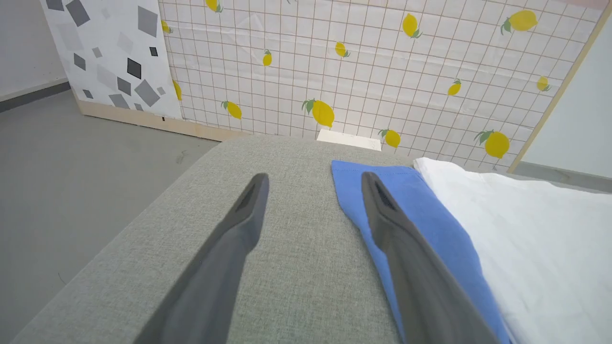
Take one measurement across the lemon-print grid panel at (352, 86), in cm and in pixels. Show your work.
Real size ~ 123.4 cm
Opposite edges: (180, 86), (560, 86)
Size in the image = 560 - 180 = 380 px
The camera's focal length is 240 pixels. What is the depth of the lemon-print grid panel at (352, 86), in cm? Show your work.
Distance = focal length * real size / size in the image = 240 * 123.4 / 380 = 77.9 cm
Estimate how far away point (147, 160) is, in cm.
88.5
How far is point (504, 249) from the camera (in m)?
0.196
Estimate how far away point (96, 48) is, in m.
0.870
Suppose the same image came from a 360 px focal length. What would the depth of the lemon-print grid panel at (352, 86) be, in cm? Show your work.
Distance = focal length * real size / size in the image = 360 * 123.4 / 380 = 116.9 cm
